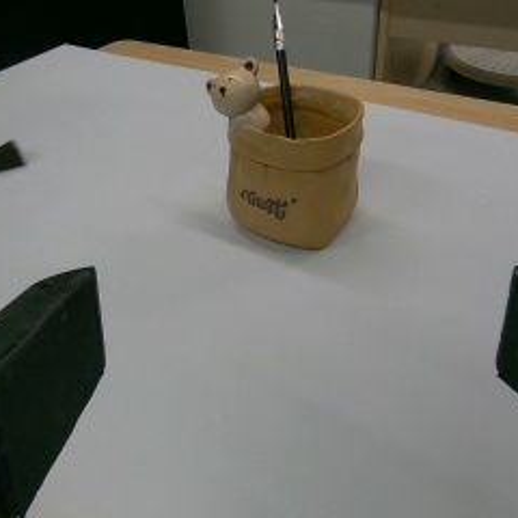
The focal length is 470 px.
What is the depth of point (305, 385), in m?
0.222
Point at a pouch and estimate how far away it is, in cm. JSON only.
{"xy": [296, 171], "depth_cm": 25.5}
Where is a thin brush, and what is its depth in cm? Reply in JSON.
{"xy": [283, 74], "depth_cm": 28.7}
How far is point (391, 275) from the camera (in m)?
0.271
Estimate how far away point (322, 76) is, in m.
0.540
